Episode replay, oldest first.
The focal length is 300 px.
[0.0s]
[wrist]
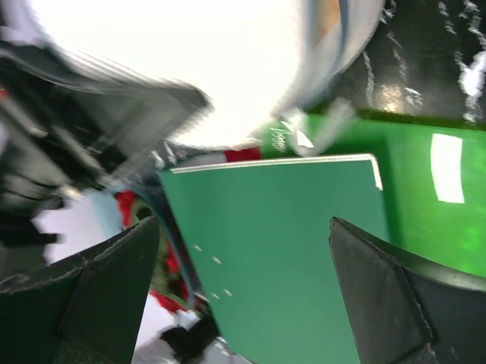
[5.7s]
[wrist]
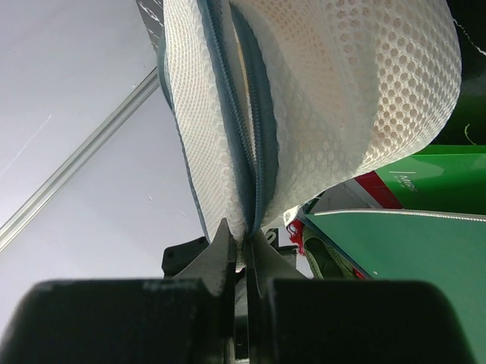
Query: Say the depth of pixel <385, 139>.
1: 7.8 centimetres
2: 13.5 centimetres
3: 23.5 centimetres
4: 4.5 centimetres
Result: 2
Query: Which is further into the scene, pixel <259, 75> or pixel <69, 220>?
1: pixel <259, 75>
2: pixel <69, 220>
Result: 2
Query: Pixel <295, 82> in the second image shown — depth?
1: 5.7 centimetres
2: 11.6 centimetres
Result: 2
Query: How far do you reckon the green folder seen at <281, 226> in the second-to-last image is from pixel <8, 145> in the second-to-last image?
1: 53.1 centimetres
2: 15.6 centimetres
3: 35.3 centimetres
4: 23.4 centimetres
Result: 4
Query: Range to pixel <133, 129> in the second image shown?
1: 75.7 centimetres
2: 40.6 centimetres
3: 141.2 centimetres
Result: 1
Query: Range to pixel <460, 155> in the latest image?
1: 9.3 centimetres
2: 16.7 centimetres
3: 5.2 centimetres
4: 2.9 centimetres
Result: 2
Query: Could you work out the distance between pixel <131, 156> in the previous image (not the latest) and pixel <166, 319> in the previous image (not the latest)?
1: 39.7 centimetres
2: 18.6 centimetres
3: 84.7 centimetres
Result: 3
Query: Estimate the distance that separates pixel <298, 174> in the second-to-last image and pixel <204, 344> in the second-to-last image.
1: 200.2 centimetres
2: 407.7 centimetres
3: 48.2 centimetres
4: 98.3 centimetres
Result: 3
